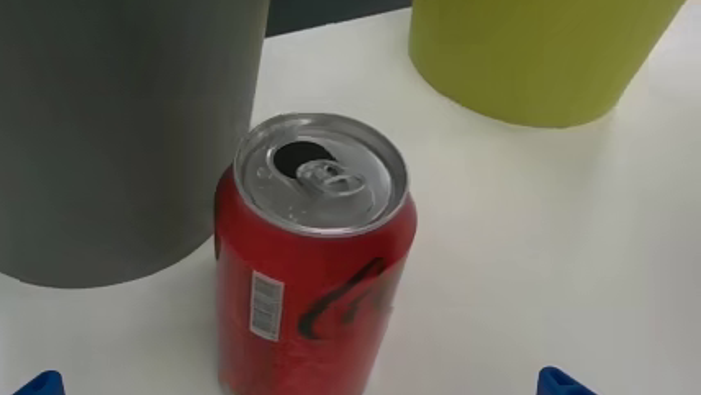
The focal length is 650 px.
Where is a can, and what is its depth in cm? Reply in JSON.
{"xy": [312, 243], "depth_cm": 18.0}
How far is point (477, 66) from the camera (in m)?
0.410
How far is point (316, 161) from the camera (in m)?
0.201
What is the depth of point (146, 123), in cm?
24.0
